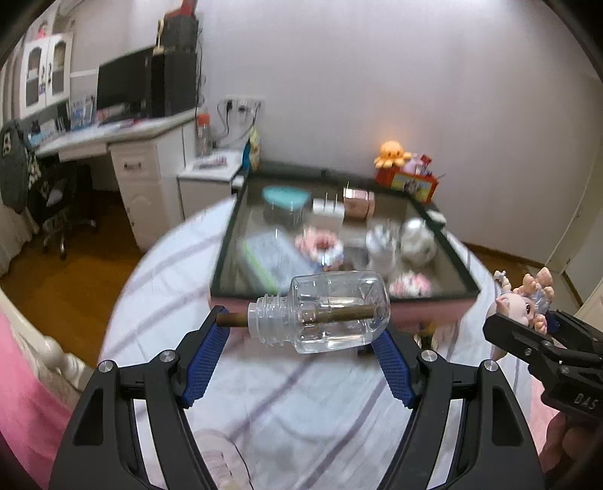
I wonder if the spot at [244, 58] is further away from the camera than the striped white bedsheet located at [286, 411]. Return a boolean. True
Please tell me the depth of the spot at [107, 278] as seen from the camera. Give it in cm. Estimated at 98.9cm.
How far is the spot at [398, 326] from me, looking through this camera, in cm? Estimated at 21.1cm.
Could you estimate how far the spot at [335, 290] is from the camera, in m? About 0.095m.
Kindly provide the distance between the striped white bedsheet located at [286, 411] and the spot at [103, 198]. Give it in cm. Around 232.0cm.
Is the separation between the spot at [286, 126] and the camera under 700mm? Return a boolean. False
